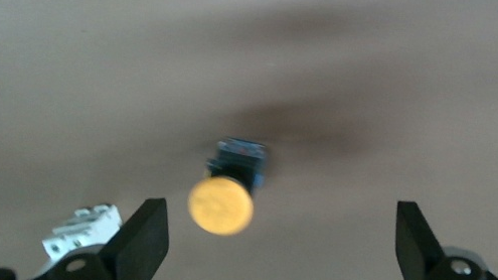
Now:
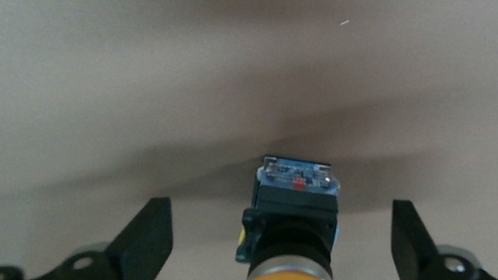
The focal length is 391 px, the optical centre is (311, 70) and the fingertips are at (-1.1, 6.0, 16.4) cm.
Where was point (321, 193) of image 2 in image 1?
[252, 156]
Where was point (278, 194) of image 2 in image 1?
[229, 155]
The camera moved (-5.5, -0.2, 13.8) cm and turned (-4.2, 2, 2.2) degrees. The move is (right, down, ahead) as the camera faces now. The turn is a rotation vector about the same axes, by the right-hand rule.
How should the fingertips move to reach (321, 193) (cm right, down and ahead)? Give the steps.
In image 1: (252, 156)
Lens distortion: small
With the camera's turn undone = (252, 156) rotated by (4.2, -2, -2.2) degrees = (242, 129)
Parallax in x = 242 − 321 = -79 px
Pixels from centre = 242 − 311 = -69 px
Depth = (focal length × move right − pixels from centre × move ahead) / parallax = (391 × (-5.5) − (-69) × 13.8) / (-79) = (-2150.5 − (-952.2)) / (-79) = -1198.3 / (-79) = 15.2 cm
Right of the camera = (x − centre x) × depth / focal length = (321 − 311) × 15.2 / 391 = 0.4 cm
Down from the camera = (y − centre y) × depth / focal length = (193 − 70) × 15.2 / 391 = 4.8 cm
From the fingertips = (right, down, depth) − fingertips = (0.4, 4.8, 15.2) − (-1.1, 6.0, 16.4) = (1.5, -1.2, -1.2) cm
Between the fingers? maybe
